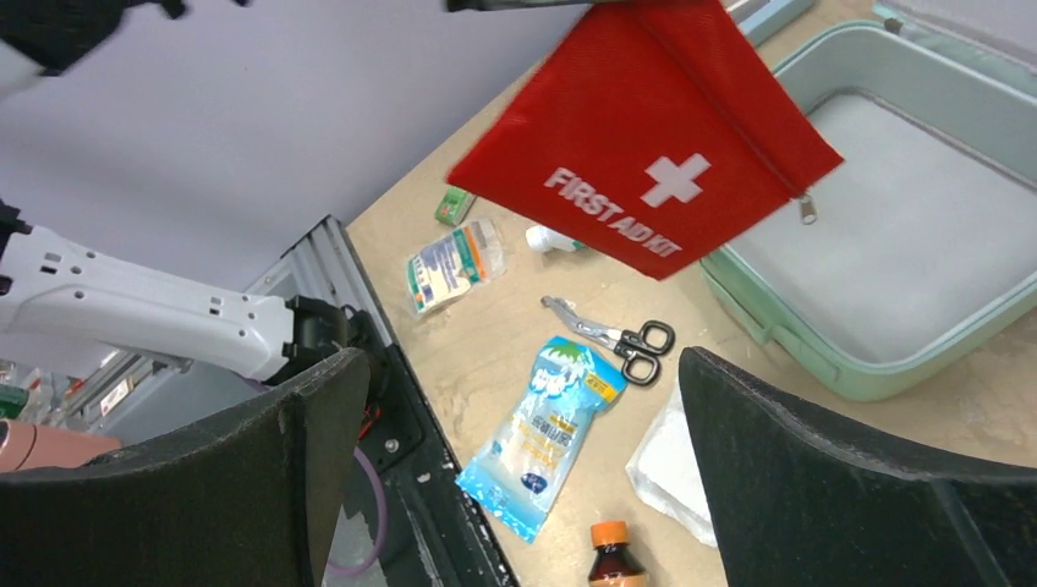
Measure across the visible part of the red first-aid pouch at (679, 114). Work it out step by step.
Actual size ~ 12.4 cm
Endpoints: (542, 222), (756, 55)
Size in pixels = sqrt((756 - 542)**2 + (222 - 55)**2) = 271 px
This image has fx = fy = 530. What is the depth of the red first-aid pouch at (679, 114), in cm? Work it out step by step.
Depth = focal length * actual size / size in pixels = 530 * 12.4 / 271 = 24.3 cm
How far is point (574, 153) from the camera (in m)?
0.250
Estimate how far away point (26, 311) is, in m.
0.349
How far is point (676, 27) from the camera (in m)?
0.209
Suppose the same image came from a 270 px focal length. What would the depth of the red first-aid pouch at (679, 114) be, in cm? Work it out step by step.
Depth = focal length * actual size / size in pixels = 270 * 12.4 / 271 = 12.4 cm
